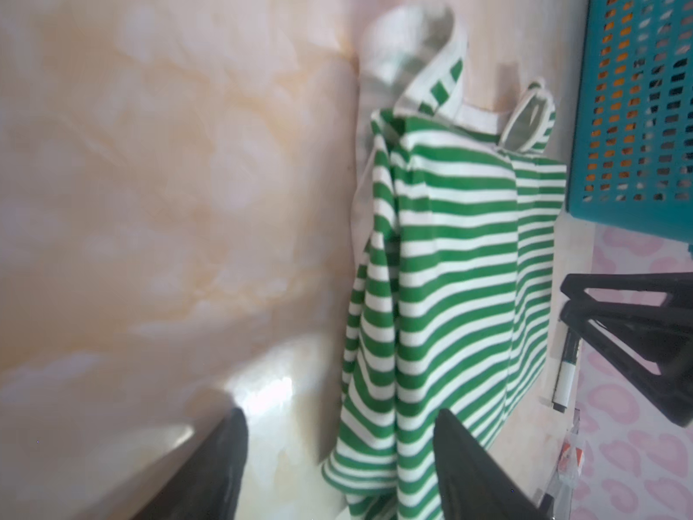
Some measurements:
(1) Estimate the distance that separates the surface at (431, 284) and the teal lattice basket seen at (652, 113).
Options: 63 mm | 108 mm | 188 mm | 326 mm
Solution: 326 mm
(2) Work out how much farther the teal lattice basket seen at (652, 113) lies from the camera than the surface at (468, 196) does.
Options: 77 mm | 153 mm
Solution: 153 mm
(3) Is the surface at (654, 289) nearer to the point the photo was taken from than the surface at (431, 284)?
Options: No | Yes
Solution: No
